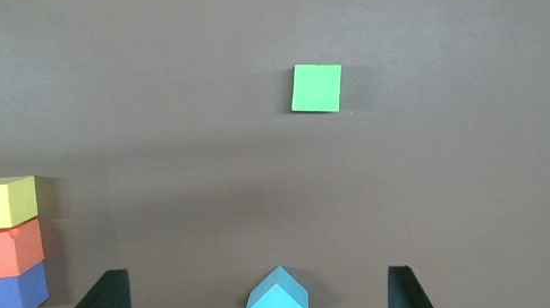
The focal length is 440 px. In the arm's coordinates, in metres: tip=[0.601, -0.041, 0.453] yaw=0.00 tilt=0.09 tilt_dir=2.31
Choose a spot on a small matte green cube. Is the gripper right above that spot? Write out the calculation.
Small matte green cube: at (315, 94)
Going straight down, the gripper lands at: (298, 140)
Offset right in the image: about 0.024 m
Offset up in the image: about 0.064 m
Image right, in the arm's axes = (cos(yaw), sin(yaw)) = (cos(0.00), sin(0.00)) = (1.000, 0.000)
Image up, in the arm's axes = (-sin(yaw), cos(yaw)) = (0.000, 1.000)
Move = offset right * image right + offset up * image up = 0.024 * (1.000, 0.000) + 0.064 * (0.000, 1.000) = (0.024, 0.064) m
Target = tip + move = (0.601, -0.041) + (0.024, 0.064) = (0.625, 0.023) m
Length of the move = sqrt(0.024^2 + 0.064^2) = 0.068 m
Lined up (within 0.02 m)? 0.068 >= 0.02, so no
